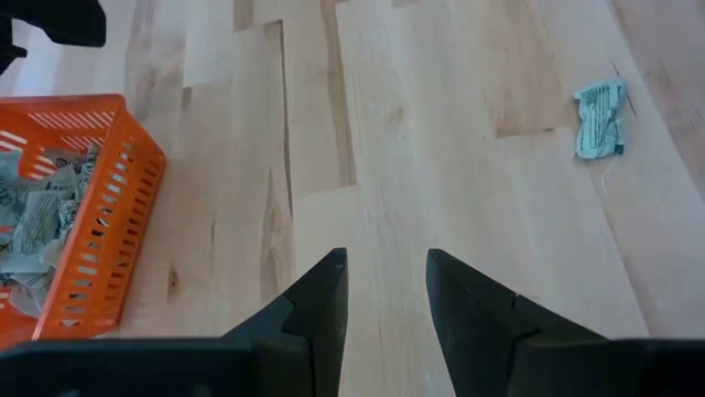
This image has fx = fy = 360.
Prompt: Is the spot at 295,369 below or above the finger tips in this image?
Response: below

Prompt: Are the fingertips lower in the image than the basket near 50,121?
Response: yes

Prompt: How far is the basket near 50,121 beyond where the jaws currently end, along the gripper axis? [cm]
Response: 15.1 centimeters

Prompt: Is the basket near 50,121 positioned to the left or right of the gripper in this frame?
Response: left

